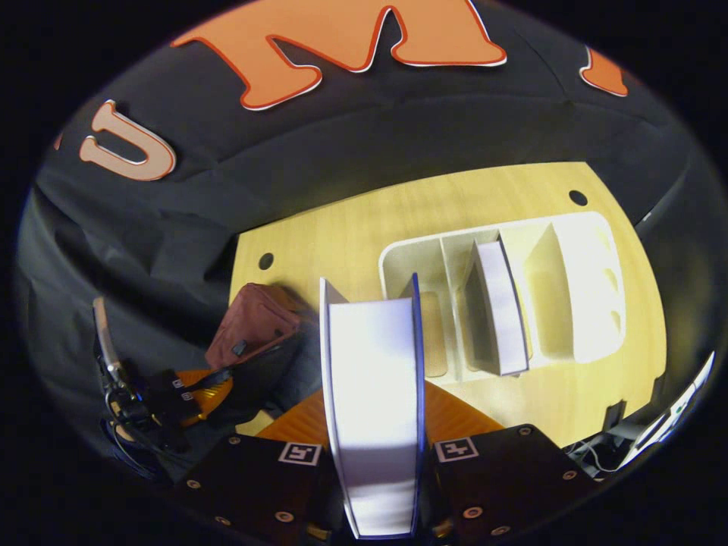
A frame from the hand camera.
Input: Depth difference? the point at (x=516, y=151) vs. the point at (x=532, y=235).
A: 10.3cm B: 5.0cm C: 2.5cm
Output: A
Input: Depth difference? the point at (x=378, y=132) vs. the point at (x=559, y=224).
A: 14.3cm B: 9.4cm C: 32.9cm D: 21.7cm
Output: B
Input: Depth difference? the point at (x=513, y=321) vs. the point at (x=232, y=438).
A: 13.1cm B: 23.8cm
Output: A
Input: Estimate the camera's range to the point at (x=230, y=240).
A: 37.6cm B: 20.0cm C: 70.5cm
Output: C
